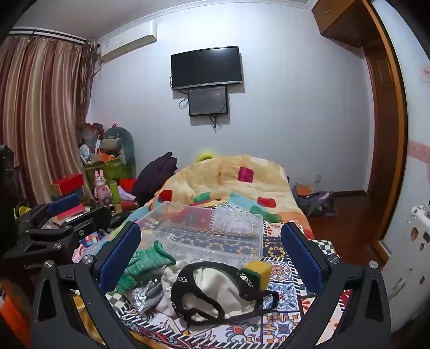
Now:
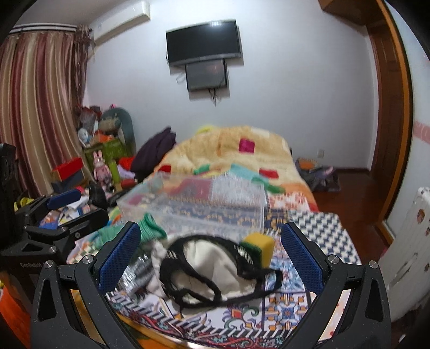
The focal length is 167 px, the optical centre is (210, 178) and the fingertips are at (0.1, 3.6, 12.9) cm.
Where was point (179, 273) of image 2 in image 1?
[189, 295]
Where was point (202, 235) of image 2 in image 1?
[207, 262]
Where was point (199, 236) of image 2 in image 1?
[206, 263]
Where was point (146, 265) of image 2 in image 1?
[156, 287]
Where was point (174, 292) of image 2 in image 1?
[184, 311]
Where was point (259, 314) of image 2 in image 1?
[258, 330]
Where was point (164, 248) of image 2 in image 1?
[174, 273]
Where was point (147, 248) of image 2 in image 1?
[158, 272]
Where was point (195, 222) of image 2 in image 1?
[198, 249]
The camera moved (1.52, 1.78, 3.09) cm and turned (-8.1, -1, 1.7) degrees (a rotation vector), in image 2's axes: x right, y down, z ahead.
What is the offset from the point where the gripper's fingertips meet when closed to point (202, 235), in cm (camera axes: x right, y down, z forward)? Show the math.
In image 1: (207, 262)
Lens distortion: too large to triangulate
Estimated depth ≈ 20.2 cm
Right of the camera ≈ -1.0 cm
Down from the camera ≈ 7.2 cm
From the fingertips = (right, down, depth) − fingertips = (-1.0, 7.2, 20.2) − (0.1, 3.6, 12.9) = (-1.1, 3.6, 7.3) cm
If I closed now, would that point be between the fingertips? no
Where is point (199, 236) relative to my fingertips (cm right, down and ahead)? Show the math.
In image 1: (206, 263)
Lens distortion: small
Corrected for the turn = (206, 263) rotated by (8.1, 1, -1.7) degrees = (211, 235)
Shift in x = 211 − 199 = 12 px
Pixels from centre = 211 − 210 = 1 px
Depth = (focal length × move right − pixels from centre × move ahead) ÷ shift = (167 × 1.52 − 1 × 3.09) ÷ 12 = (253.84 − 3.09) ÷ 12 = 250.75 ÷ 12 = 20.9 cm
Right of the camera ≈ -1.4 cm
Down from the camera ≈ 7.6 cm
From the fingertips = (right, down, depth) − fingertips = (-1.4, 7.6, 20.9) − (0.1, 3.6, 12.9) = (-1.5, 4.0, 8.0) cm
If I closed now, would that point be between the fingertips? no
